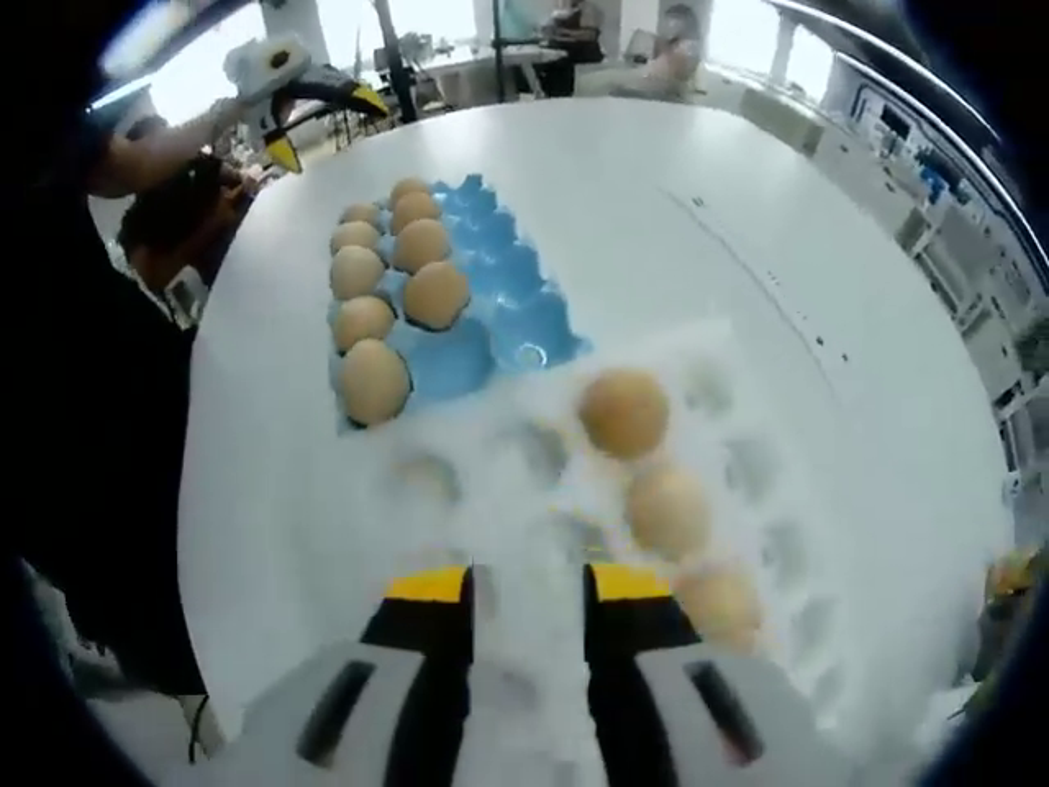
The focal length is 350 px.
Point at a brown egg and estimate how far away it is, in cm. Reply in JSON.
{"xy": [625, 409], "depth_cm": 14.1}
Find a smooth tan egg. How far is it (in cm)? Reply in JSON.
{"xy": [372, 376], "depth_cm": 15.5}
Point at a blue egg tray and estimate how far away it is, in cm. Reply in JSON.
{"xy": [512, 332], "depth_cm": 18.7}
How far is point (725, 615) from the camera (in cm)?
9.8
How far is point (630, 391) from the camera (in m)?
0.143
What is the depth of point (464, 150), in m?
0.368
